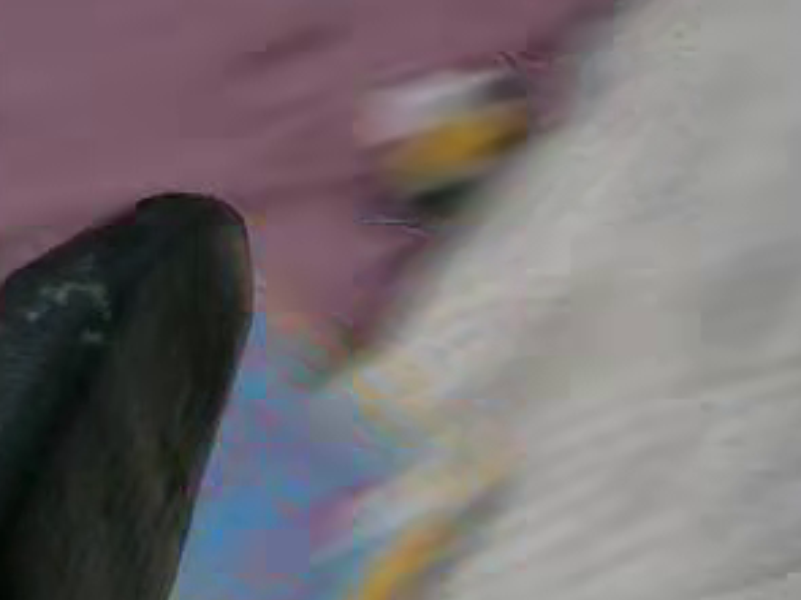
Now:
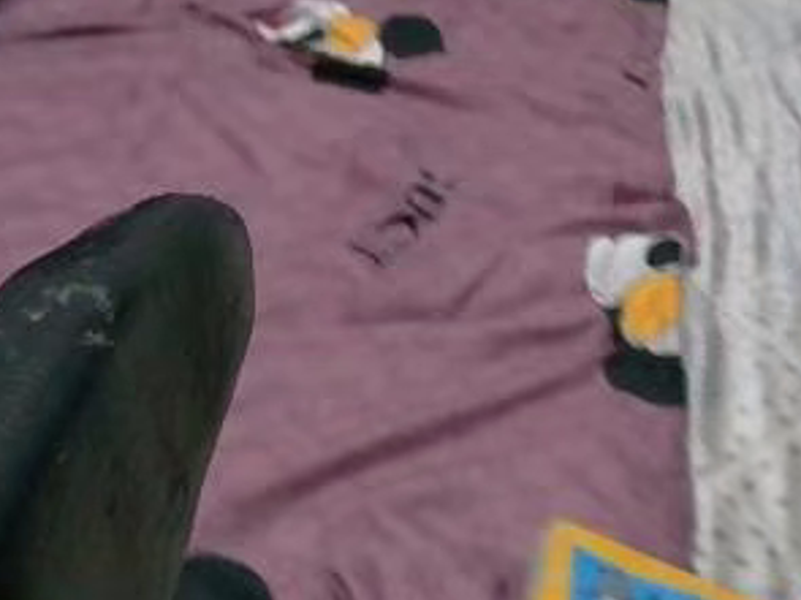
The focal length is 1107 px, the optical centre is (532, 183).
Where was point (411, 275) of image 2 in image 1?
[266, 93]
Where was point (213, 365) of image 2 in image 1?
on the gripper
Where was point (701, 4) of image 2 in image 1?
out of view
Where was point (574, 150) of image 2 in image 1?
[493, 12]
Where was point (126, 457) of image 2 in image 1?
on the gripper
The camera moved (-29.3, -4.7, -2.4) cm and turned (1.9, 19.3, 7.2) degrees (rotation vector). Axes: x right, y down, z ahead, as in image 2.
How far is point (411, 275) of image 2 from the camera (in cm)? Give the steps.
Match in image 1: (266, 93)
Lens distortion: small
With the camera's turn undone = (266, 93) rotated by (-1.9, -19.3, -7.2) degrees = (-189, 184)
Parallax in x = -189 - 411 = -600 px
Pixels from centre = -189 - 532 = -721 px
Depth = (focal length * move right - pixels from centre * move ahead) / parallax = (1107 * (-29.3) - (-721) * (-2.4)) / (-600) = (-32435.1 - 1730.4) / (-600) = -34165.5 / (-600) = 56.9 cm
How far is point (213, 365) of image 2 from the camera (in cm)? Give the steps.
Match in image 1: it moves with the camera, so can't triangulate
Estimated depth ≈ 9.4 cm
